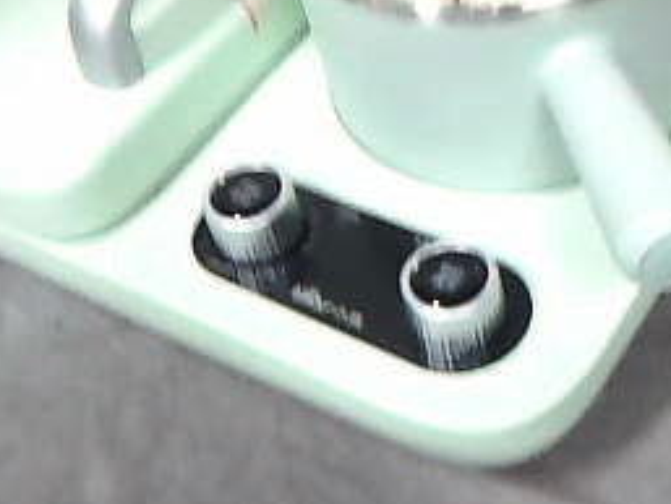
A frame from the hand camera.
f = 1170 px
Prompt: What's the distance to the black panel at 358,270 from the camera position (centimetres)? Return JSON.
Response: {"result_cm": 41.3}

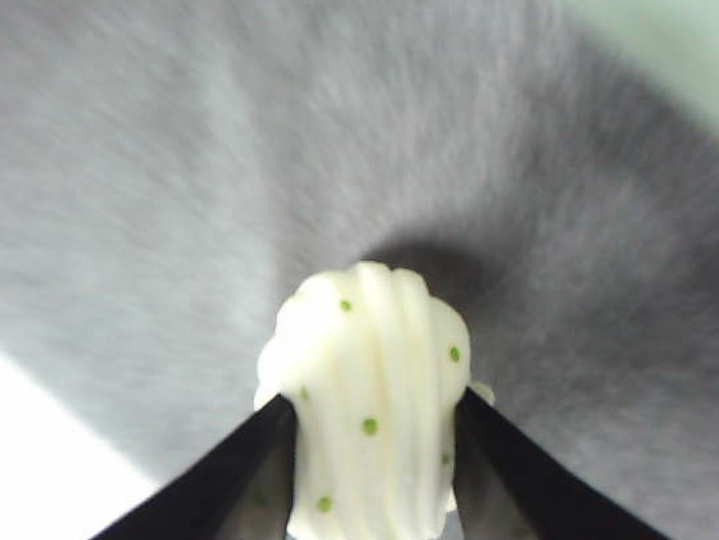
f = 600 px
Prompt: What's the distance to the ridged bun at 369,381 from the camera position (centimetres)? Return JSON.
Response: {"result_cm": 10.6}

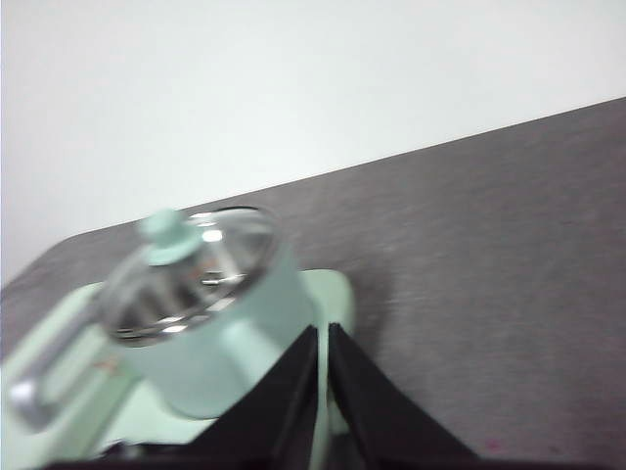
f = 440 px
Prompt: What's the distance to the spot at pixel 36,444 from the camera position (centimetres)? Return JSON.
Response: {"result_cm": 31.9}

